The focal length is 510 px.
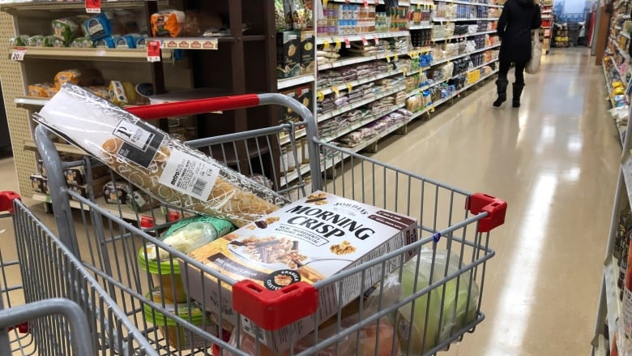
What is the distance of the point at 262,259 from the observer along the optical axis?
944 mm

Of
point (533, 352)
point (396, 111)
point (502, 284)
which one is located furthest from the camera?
point (396, 111)

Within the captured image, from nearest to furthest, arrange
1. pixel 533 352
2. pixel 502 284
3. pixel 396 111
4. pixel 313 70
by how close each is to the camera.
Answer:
pixel 533 352 → pixel 502 284 → pixel 313 70 → pixel 396 111

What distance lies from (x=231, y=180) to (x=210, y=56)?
2.03 m

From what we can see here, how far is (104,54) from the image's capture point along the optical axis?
2965mm

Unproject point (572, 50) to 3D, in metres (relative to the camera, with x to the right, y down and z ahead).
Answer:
(9.08, -4.51, 18.11)

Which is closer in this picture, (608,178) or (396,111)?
(608,178)

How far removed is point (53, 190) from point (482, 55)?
10124 millimetres

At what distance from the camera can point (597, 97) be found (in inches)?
328

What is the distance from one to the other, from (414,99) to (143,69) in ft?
11.7

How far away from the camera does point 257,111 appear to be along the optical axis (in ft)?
10.0

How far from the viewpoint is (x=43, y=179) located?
3428 millimetres

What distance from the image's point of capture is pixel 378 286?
1.04m

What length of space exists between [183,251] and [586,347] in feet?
5.65

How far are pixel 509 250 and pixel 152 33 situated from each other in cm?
230

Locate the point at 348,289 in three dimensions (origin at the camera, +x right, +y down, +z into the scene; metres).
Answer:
(0.06, 0.20, 0.93)

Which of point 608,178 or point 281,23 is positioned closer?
point 281,23

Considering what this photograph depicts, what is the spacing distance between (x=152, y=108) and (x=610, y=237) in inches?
63.0

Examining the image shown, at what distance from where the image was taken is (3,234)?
313 cm

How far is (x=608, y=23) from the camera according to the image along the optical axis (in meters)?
12.9

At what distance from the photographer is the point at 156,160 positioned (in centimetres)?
108

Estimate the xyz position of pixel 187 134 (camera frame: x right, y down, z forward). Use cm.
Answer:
(-78, -27, 311)
